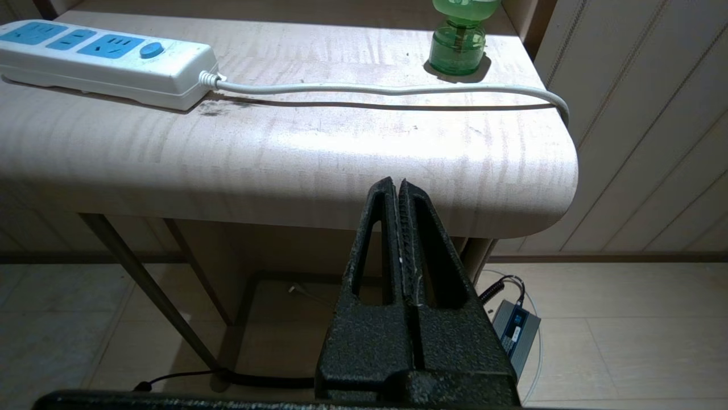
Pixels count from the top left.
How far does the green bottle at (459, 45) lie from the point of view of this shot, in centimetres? 31.3 cm or so.
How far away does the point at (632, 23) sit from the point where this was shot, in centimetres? Depth: 59.8 cm.
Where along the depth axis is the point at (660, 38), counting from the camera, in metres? The camera is 0.621 m from the point at (660, 38).
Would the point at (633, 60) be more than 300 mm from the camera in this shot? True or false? true
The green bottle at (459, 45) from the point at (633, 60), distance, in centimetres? It comes to 54.1 cm.
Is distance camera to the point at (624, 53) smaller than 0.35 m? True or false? false
